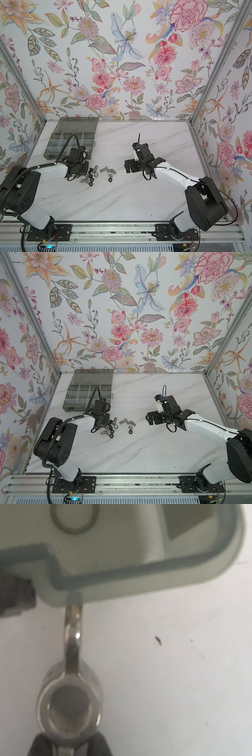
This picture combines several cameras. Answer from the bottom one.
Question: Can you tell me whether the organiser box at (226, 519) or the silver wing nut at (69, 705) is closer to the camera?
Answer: I'd say the organiser box.

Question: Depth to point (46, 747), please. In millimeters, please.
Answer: About 91 millimeters.

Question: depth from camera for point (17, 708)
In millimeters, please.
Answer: The depth is 105 millimeters.

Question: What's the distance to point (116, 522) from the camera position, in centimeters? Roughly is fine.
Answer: I'd estimate 10 centimeters.

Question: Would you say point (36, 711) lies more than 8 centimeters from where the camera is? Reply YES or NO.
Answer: YES

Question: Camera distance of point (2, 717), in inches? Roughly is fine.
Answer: 4 inches.

